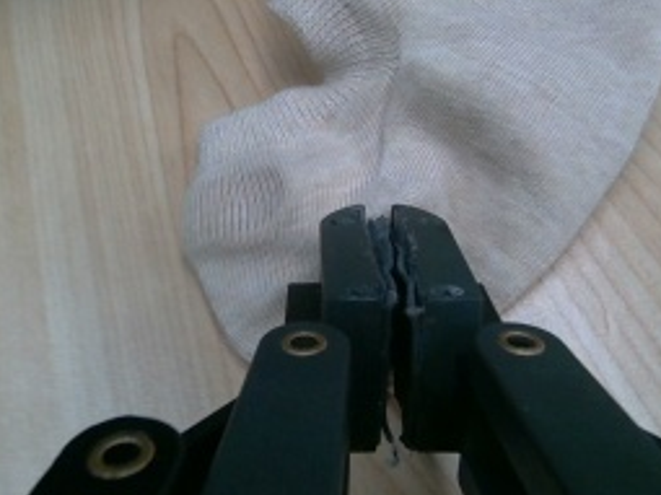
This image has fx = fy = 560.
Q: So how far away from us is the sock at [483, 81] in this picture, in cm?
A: The sock at [483, 81] sits about 10.9 cm away.
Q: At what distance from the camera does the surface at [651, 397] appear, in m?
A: The surface at [651, 397] sits about 0.097 m away.
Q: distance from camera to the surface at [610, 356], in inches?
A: 4.0 in, roughly.
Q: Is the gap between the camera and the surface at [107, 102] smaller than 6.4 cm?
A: No
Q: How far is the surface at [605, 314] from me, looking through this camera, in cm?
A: The surface at [605, 314] sits about 10.5 cm away.
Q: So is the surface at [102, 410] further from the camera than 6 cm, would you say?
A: Yes
